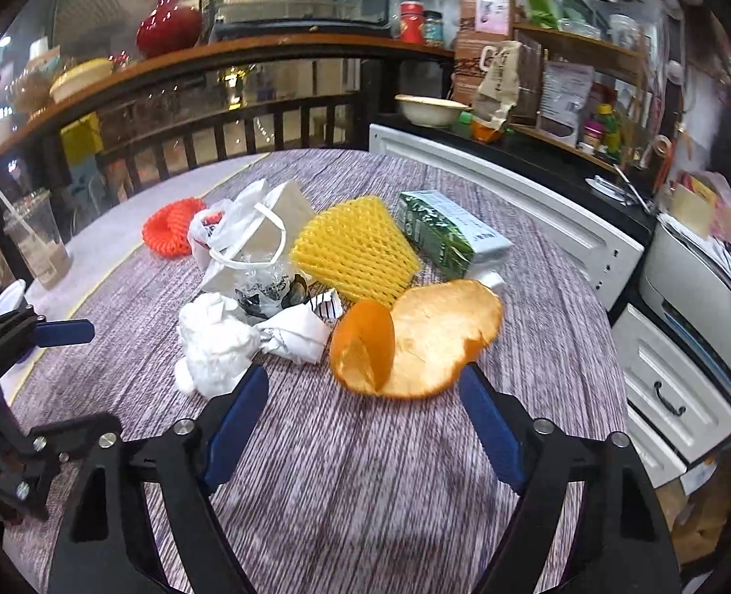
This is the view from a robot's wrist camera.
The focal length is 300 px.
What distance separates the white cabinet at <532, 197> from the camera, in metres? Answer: About 0.48 metres
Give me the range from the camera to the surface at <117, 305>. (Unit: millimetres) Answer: About 222 millimetres
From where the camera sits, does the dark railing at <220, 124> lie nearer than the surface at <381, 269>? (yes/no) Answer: No
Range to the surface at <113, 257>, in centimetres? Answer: About 28 centimetres
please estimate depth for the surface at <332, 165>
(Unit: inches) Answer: About 19 inches
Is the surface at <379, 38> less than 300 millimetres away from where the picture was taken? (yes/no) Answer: No
